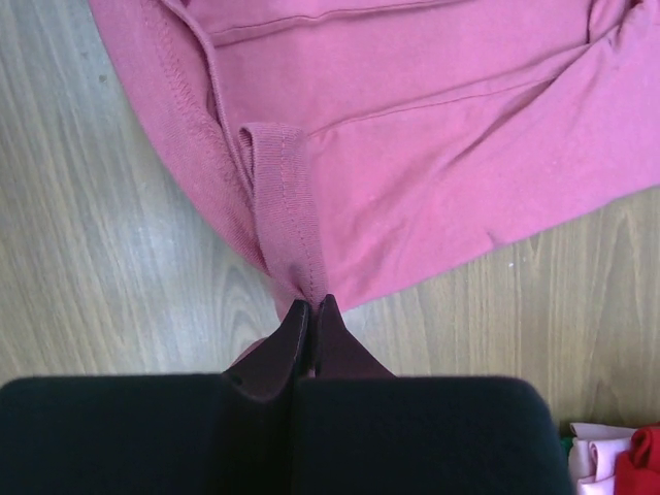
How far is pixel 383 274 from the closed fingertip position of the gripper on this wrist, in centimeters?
12.6

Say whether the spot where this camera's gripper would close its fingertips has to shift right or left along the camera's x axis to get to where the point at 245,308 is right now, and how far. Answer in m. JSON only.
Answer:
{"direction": "left", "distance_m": 0.050}

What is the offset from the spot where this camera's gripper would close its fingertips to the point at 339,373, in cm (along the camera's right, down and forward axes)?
(0.7, 0.4, -7.1)

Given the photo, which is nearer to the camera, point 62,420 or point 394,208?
point 62,420

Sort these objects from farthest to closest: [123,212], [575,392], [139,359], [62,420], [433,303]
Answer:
[575,392] > [433,303] > [139,359] > [123,212] > [62,420]

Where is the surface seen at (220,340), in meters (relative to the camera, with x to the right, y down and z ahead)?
(-0.073, 0.059, 0.262)

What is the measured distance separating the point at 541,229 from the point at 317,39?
0.191 meters

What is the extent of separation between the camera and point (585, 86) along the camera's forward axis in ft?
0.817

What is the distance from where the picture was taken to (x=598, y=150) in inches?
10.46

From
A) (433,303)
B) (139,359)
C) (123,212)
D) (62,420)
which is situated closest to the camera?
(62,420)

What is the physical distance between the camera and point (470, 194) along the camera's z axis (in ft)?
0.856

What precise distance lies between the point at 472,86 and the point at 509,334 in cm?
17.8

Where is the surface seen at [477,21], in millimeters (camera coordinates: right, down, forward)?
(85, -134, 235)

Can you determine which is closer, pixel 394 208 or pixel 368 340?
pixel 394 208

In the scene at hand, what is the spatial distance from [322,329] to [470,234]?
7.54 inches

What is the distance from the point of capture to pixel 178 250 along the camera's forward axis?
24.3 centimetres

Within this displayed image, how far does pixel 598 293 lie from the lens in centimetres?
30.4

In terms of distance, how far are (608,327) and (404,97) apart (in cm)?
24.2

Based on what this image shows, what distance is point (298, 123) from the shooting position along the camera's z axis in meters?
0.237

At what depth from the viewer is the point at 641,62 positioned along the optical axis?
254mm

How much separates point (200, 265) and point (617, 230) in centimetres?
29.4

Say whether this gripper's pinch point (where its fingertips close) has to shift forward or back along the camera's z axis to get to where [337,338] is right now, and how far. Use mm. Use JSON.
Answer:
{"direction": "back", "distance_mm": 48}

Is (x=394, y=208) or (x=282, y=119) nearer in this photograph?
(x=282, y=119)

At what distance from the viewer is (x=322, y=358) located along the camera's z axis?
88mm

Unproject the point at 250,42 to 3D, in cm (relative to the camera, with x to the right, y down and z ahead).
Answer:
(-4.6, -11.4, 22.2)

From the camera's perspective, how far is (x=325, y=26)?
22.6cm

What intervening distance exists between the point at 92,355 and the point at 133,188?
0.357ft
